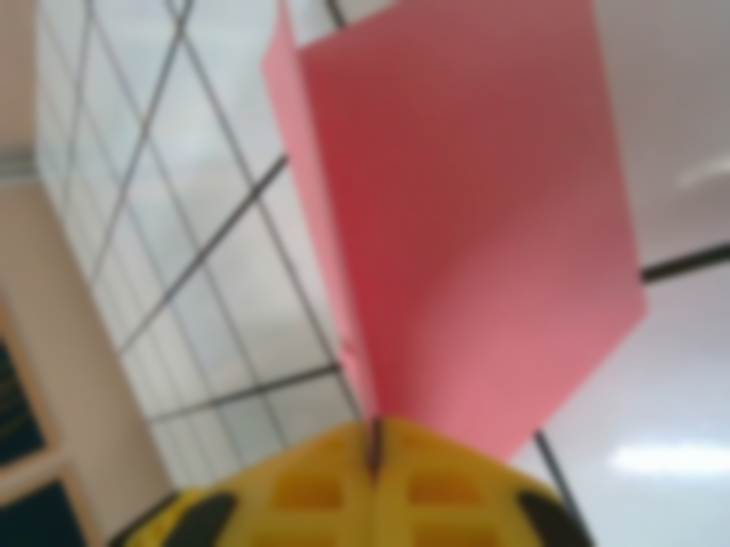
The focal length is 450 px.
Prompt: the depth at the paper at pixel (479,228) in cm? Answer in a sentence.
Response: It's 12.8 centimetres away.

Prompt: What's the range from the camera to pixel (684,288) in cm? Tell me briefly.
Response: Approximately 10.9 centimetres.

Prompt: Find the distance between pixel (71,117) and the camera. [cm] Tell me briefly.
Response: Estimated at 44.2 centimetres.

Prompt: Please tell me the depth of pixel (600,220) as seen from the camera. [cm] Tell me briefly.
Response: Looks like 11.5 centimetres.

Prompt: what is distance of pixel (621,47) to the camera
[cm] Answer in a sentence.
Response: That's 10.4 centimetres.

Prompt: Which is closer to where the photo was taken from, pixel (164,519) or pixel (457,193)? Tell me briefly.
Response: Pixel (457,193), it seems.

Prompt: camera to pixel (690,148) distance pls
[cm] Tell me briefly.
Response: Looks like 10.0 centimetres.

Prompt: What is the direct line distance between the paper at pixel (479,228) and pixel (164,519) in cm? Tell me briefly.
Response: Best guess: 18.0 centimetres.

